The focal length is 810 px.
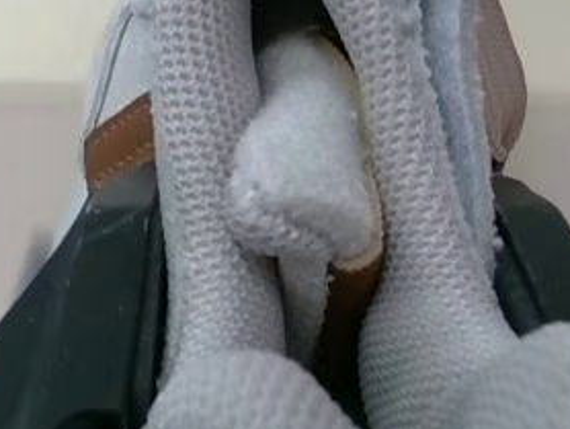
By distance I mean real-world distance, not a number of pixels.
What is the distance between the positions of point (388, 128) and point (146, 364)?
28 millimetres

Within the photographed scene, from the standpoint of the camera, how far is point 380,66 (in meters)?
0.07

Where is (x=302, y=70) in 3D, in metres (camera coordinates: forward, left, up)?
(0.074, -0.001, 0.013)

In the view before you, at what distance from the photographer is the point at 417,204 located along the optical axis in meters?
0.07

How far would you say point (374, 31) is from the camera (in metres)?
0.07

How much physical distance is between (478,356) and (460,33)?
30 millimetres

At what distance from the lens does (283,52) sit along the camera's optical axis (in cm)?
7.5

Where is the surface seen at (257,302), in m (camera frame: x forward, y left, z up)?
(0.064, 0.002, -0.007)

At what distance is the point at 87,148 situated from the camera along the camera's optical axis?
8.4 cm

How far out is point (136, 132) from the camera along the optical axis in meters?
0.08

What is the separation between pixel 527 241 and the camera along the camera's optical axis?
7.3 cm

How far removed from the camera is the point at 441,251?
6.6 cm

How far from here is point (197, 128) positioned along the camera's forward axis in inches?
2.67

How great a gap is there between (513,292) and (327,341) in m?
0.02

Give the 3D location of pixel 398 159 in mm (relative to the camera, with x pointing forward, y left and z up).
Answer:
(68, -9, 5)

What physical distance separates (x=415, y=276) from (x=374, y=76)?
17 mm

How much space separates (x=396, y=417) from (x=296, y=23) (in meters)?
0.04
